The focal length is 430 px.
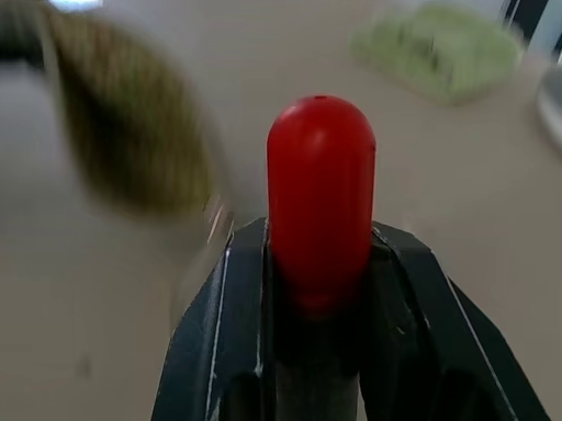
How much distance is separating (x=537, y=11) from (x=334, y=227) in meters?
0.77

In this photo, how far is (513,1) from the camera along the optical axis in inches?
26.47

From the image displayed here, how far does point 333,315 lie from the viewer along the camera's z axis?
7.3 centimetres

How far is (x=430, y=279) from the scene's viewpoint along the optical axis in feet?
0.22

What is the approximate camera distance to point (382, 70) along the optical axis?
479 mm

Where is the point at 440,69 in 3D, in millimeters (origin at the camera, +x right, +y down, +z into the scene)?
(152, -135, 410)

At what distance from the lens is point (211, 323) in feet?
0.20

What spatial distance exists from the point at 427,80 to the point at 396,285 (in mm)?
392

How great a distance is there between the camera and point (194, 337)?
6.1 centimetres

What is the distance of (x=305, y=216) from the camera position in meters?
0.07

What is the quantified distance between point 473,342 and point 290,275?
0.093 feet

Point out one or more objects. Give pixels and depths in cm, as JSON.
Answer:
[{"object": "slim red marker", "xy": [321, 195], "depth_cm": 6.5}]

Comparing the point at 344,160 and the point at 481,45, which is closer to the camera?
the point at 344,160

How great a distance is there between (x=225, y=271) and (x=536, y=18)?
778 millimetres

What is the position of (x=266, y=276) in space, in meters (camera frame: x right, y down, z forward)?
(-0.002, 0.010, 0.068)

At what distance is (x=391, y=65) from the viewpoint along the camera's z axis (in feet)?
1.47

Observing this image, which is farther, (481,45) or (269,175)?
(481,45)
